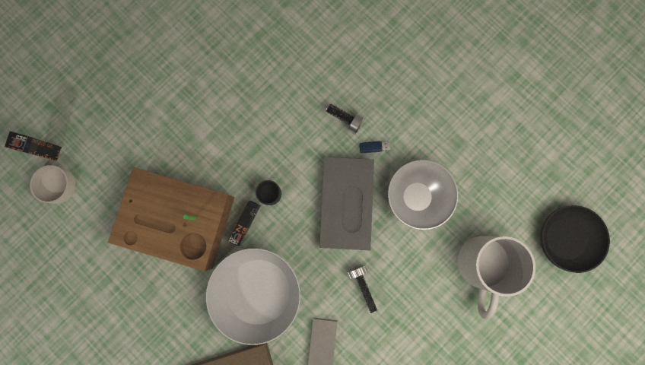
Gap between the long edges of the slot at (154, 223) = 0.5 inches
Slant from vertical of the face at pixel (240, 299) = 90 degrees
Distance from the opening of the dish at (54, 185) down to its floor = 0.7 inches
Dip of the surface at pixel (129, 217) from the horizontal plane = 0 degrees
